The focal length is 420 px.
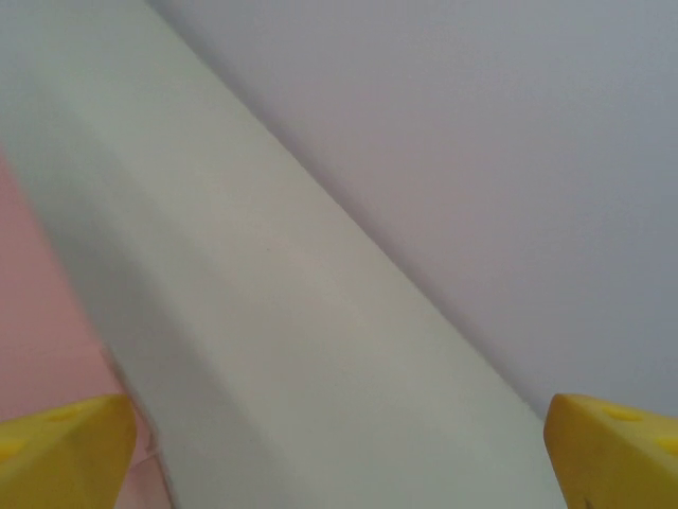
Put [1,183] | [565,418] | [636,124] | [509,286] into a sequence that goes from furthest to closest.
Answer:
[509,286] → [636,124] → [1,183] → [565,418]

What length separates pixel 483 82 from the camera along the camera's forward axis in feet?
1.576

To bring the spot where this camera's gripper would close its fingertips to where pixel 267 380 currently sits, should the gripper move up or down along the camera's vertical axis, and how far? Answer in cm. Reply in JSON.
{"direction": "down", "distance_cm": 7.7}

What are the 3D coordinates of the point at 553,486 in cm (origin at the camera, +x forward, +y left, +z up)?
(51.6, -26.8, -29.3)

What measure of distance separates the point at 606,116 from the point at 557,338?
29.2cm

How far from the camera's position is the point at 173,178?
0.446 meters

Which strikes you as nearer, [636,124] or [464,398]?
[636,124]

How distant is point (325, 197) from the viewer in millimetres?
595

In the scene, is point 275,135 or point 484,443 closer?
point 484,443

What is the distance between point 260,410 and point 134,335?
11.9cm

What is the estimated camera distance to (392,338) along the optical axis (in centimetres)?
50.2

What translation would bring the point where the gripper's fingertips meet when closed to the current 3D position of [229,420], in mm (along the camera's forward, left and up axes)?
(234, 90, -97)

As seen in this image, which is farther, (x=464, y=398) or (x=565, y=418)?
(x=464, y=398)

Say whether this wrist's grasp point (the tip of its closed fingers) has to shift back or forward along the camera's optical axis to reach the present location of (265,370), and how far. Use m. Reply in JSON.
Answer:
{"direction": "forward", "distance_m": 0.281}

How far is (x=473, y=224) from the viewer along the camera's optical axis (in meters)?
0.557

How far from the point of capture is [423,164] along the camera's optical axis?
558mm

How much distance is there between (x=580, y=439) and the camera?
0.083m

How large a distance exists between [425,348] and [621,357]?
255 mm

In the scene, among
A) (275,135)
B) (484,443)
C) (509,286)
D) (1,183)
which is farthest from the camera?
(275,135)

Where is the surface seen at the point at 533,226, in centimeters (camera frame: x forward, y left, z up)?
(51.9, -24.2, 3.5)

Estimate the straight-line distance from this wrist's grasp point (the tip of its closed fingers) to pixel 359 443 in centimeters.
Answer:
32.7

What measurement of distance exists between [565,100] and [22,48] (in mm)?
579

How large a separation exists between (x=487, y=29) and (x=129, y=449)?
51.3 centimetres

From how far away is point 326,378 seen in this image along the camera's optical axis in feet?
1.345

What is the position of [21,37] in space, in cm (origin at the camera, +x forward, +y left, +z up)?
(43.5, 33.8, 22.9)

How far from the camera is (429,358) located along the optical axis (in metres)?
0.521

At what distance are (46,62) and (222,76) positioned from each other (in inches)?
10.43
